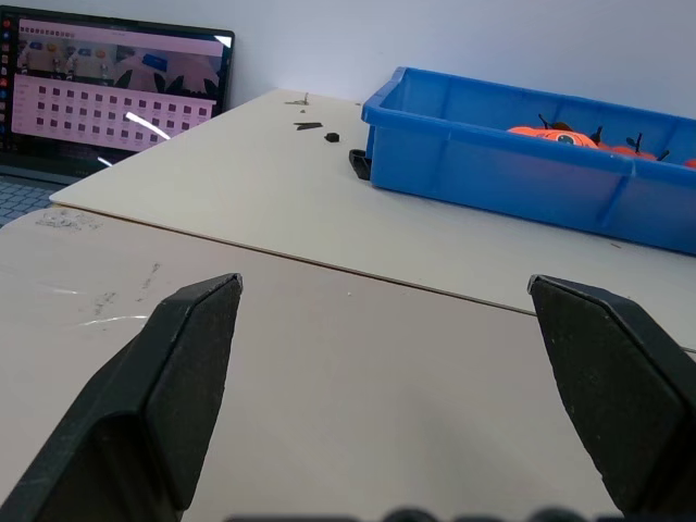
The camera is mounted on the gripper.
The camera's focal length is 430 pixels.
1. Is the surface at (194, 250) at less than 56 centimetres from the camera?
Yes
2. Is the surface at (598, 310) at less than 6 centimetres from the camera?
No
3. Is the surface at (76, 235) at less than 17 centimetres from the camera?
No
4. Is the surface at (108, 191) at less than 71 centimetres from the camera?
Yes
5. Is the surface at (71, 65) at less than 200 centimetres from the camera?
Yes
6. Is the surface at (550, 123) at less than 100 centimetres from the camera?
Yes
